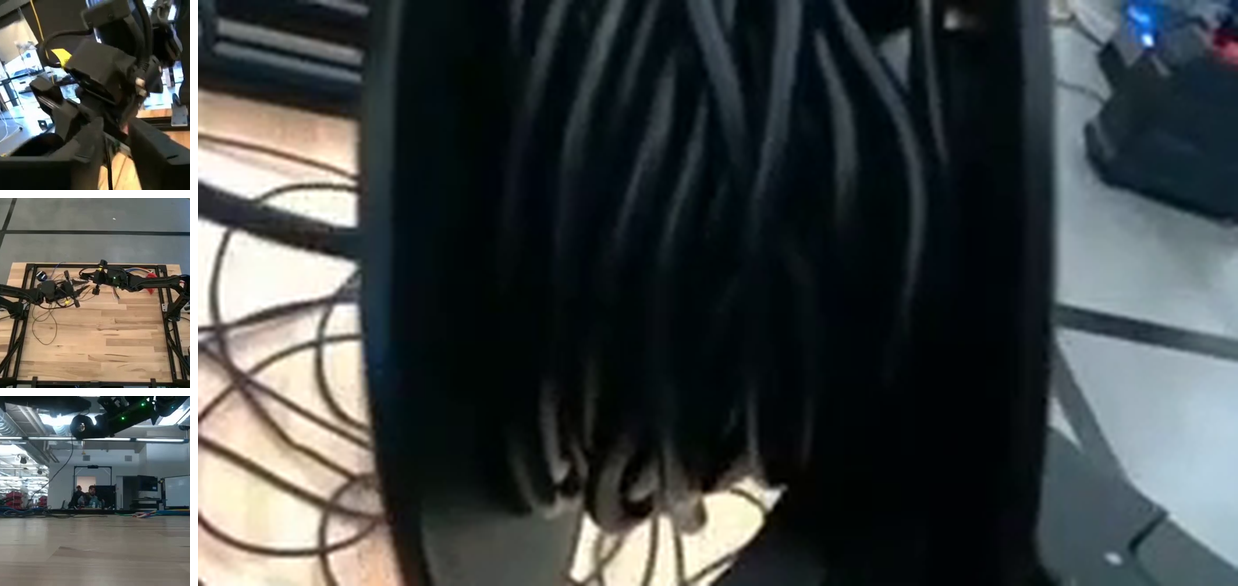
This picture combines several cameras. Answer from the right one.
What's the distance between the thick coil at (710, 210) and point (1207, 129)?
approx 272.2 cm

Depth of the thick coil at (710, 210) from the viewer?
About 8.7 cm.

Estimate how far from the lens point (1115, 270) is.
The camera is 232.8 cm from point (1115, 270).

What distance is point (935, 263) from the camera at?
Close to 8.4 cm.

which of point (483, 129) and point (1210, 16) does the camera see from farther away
Point (1210, 16) is deeper.

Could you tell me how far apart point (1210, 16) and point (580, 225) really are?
Looks like 306.1 cm.

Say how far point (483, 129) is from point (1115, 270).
Just about 239.5 cm.

